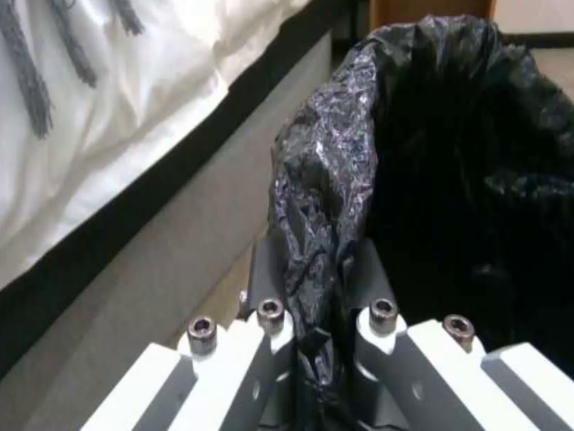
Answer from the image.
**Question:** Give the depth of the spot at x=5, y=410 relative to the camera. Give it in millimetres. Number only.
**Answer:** 342

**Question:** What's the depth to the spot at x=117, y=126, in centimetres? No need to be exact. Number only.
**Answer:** 32

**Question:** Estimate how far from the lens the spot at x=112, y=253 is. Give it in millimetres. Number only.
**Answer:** 397

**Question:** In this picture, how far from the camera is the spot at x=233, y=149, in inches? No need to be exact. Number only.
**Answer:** 24

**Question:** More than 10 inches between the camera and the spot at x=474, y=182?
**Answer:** no

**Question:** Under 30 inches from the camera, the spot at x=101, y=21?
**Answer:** yes

